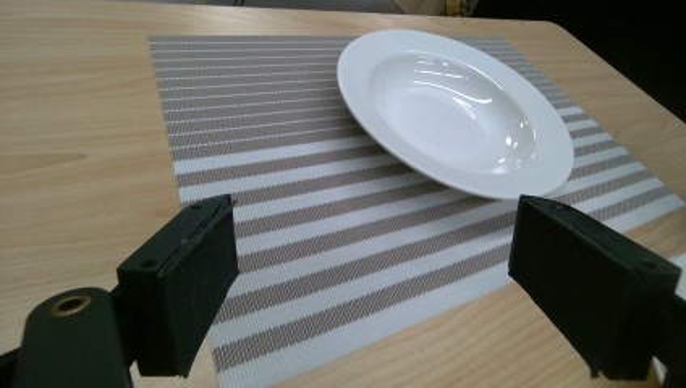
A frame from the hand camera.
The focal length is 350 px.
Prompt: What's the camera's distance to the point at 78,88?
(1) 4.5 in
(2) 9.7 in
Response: 2

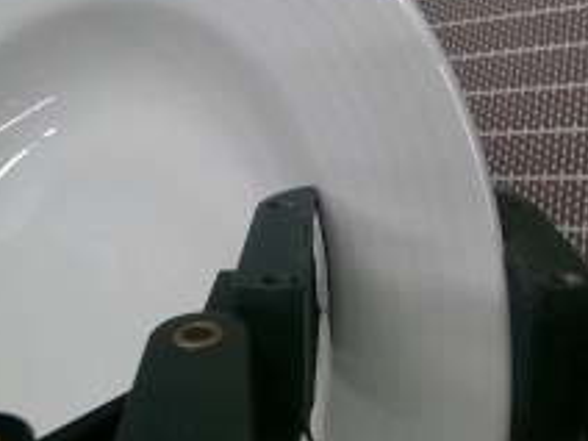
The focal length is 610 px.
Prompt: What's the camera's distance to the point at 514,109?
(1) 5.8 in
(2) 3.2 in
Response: 1

